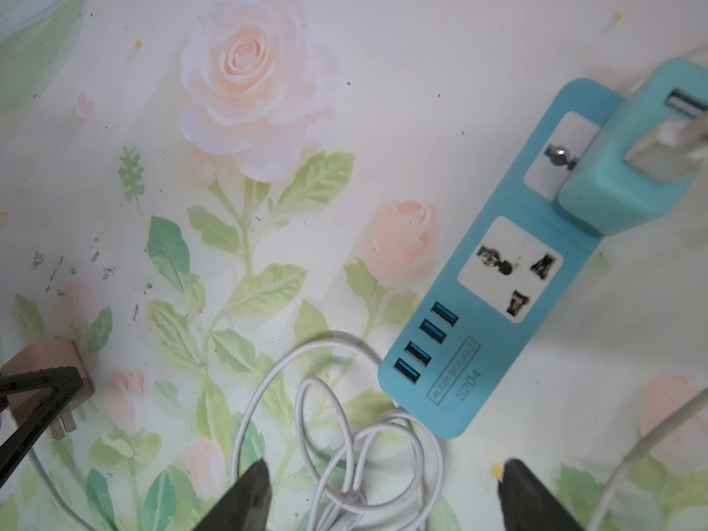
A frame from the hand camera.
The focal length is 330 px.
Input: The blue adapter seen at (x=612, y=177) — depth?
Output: 3.8 inches.
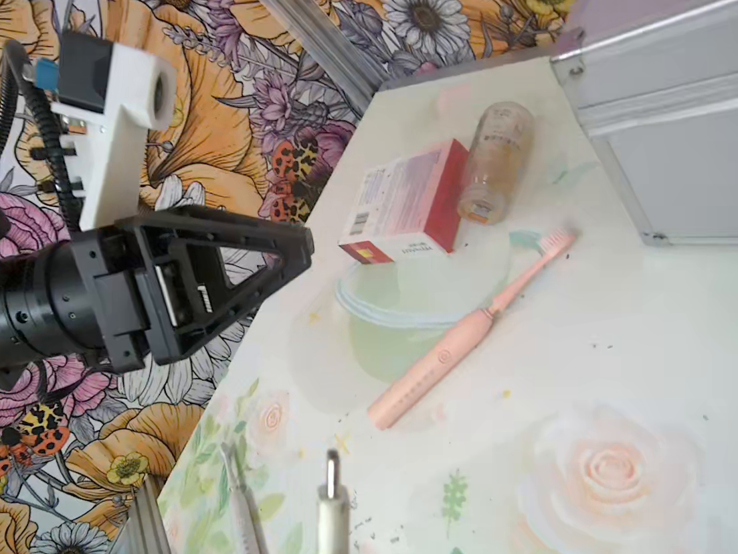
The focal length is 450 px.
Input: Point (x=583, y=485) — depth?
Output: 11.5 inches.
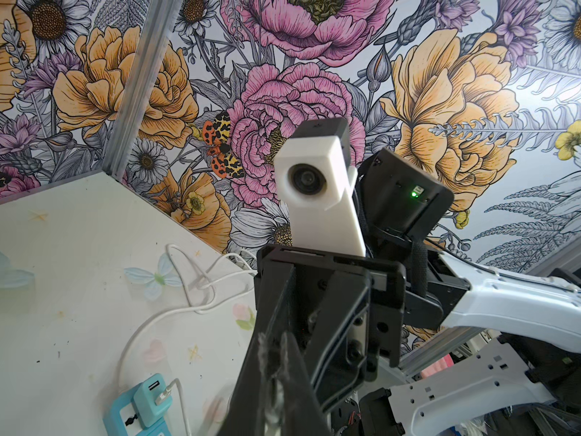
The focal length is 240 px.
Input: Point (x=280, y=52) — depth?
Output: 20.6 inches.
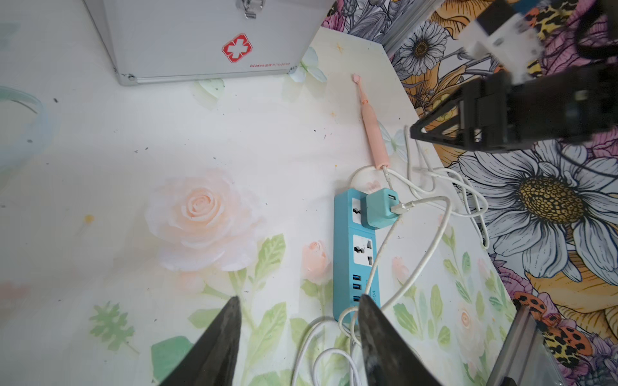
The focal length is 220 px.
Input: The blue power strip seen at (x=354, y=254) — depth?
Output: 10.9 inches.
